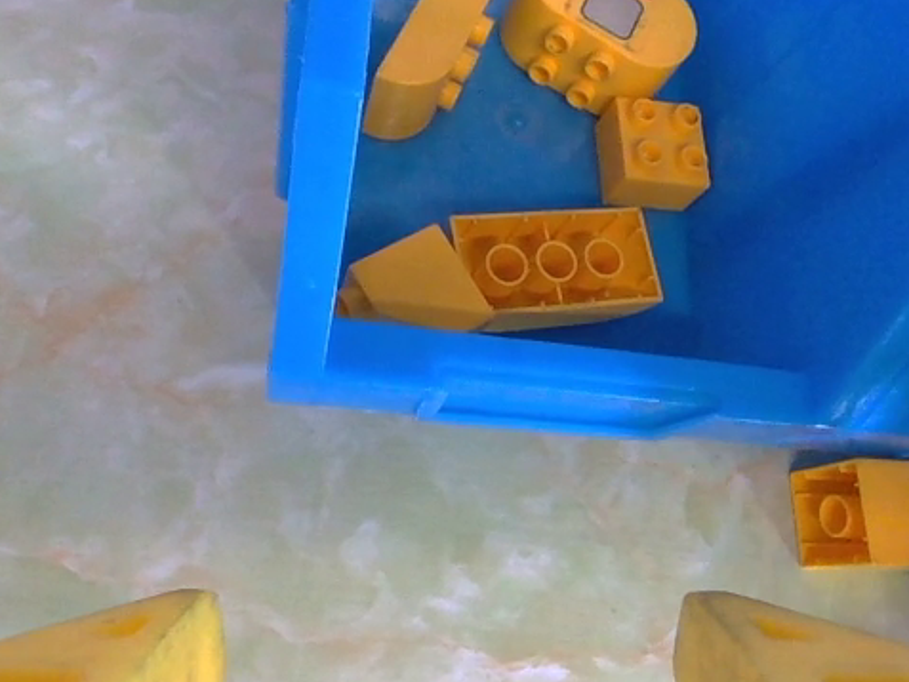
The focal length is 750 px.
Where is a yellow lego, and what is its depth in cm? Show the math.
Pixel: (425, 71)
Endpoints: (403, 29), (474, 66)
Apparent size = sqrt((474 - 403)^2 + (66 - 29)^2) = 80 px
Physical size: about 2.5 cm
Depth = focal length * physical size / apparent size = 750 * 2.5 / 80 = 23.4 cm
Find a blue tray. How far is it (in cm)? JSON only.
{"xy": [862, 73], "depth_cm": 19.3}
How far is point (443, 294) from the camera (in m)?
0.204
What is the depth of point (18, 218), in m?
0.217
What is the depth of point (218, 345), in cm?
22.1
